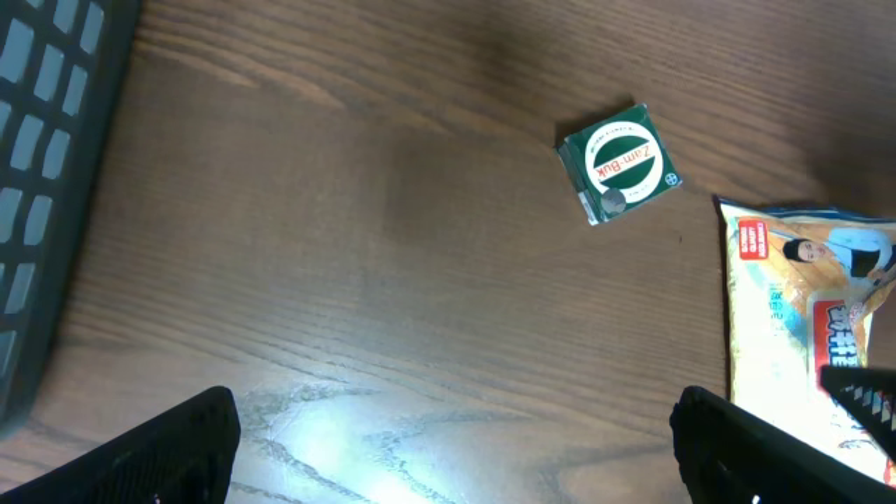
- 10 cm wide hole, the green packet pass or not
- yes
- For this image, determine the depth of the green packet.
- 30.6 cm
